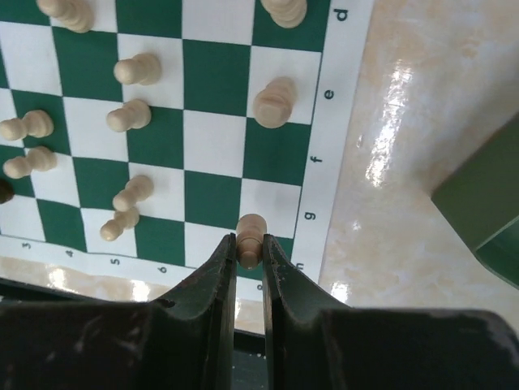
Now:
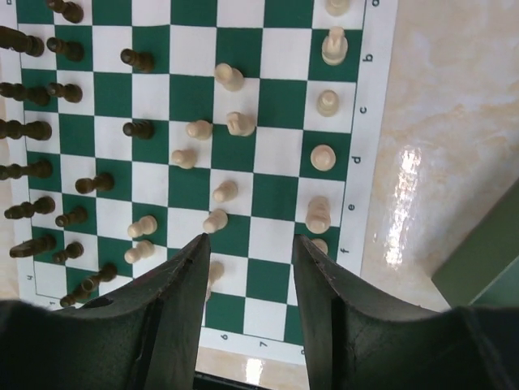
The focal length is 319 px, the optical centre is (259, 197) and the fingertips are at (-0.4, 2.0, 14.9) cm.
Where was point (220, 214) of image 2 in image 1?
[138, 107]
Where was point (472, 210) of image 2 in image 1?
[506, 98]
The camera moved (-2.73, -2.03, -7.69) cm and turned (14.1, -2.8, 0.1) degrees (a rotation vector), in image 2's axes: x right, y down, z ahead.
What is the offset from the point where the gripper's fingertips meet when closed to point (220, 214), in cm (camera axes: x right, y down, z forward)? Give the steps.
Same point in image 1: (138, 107)
Lens distortion: small
Without the rotation = (138, 107) rotated by (-14.1, 2.8, -0.1) degrees = (160, 189)
Parallax in x = 160 - 220 = -60 px
Pixels from centre = 160 - 259 = -99 px
Depth = (focal length * move right - pixels from centre * move ahead) / parallax = (319 * (-2.73) - (-99) * (-7.69)) / (-60) = (-870.87 - 761.31) / (-60) = -1632.18 / (-60) = 27.2 cm
Right of the camera = (x - centre x) * depth / focal length = (220 - 259) * 27.2 / 319 = -3.3 cm
Down from the camera = (y - centre y) * depth / focal length = (214 - 197) * 27.2 / 319 = 1.4 cm
Offset = (right, down, depth) - fingertips = (-3.3, 1.4, 27.2) - (-0.4, 2.0, 14.9) = (-2.9, -0.6, 12.3) cm
Between the fingers? no
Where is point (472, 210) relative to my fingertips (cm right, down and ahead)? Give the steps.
Same point in image 1: (506, 98)
Lens distortion: small
Without the rotation = (506, 98) rotated by (-14.1, 2.8, -0.1) degrees = (520, 177)
Parallax in x = 520 - 472 = 48 px
Pixels from centre = 520 - 259 = 261 px
Depth = (focal length * move right - pixels from centre * move ahead) / parallax = (319 * (-2.73) - 261 * (-7.69)) / 48 = (-870.87 - (-2007.09)) / 48 = 1136.22 / 48 = 23.7 cm
Right of the camera ~ 16.0 cm
Down from the camera ~ 0.9 cm
Offset = (right, down, depth) - fingertips = (16.0, 0.9, 23.7) - (-0.4, 2.0, 14.9) = (16.4, -1.1, 8.8) cm
Between the fingers? no
